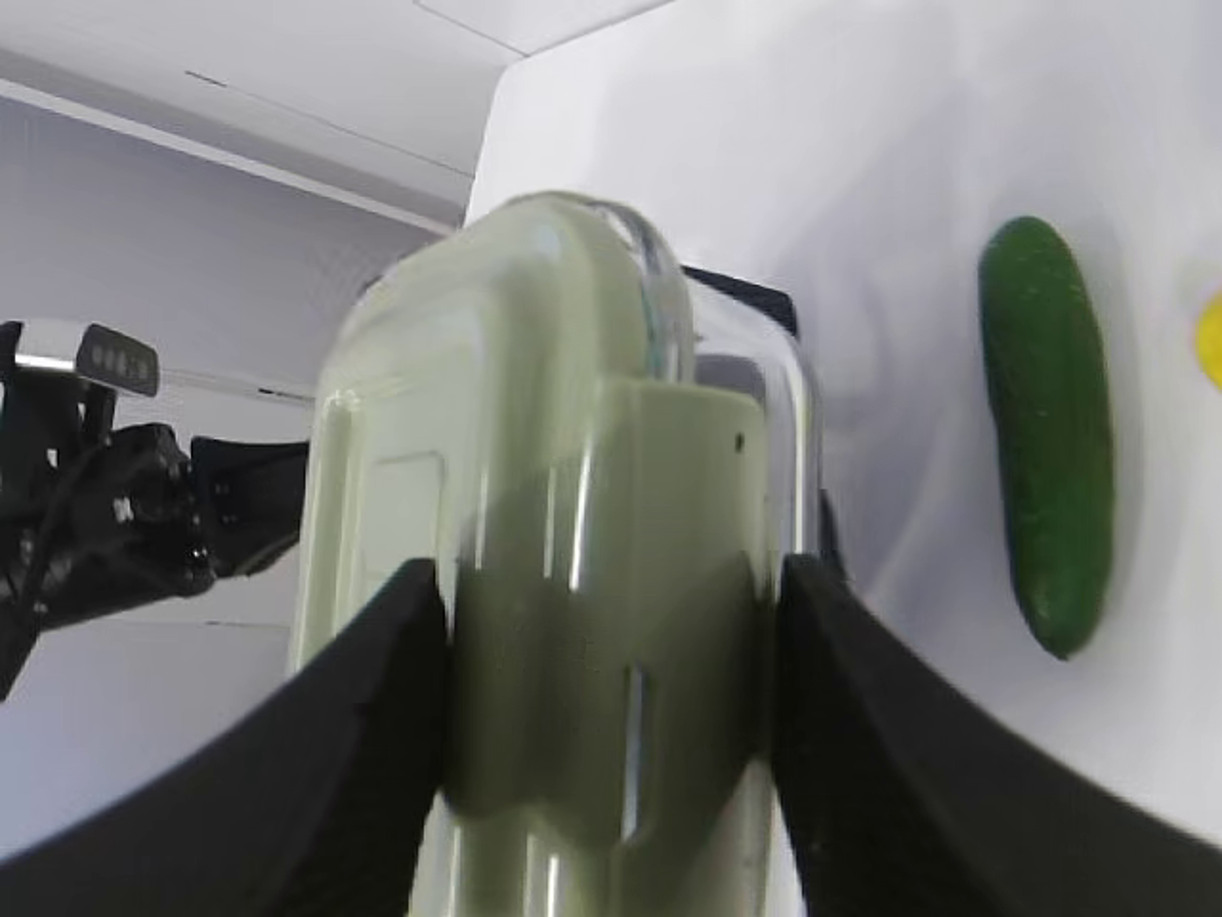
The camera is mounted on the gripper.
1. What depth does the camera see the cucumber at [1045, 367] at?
It's 36.1 cm away.
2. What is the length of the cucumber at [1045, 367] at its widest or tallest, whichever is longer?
It comes to about 17.4 cm.
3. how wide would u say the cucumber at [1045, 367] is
That'd be about 4.2 cm.
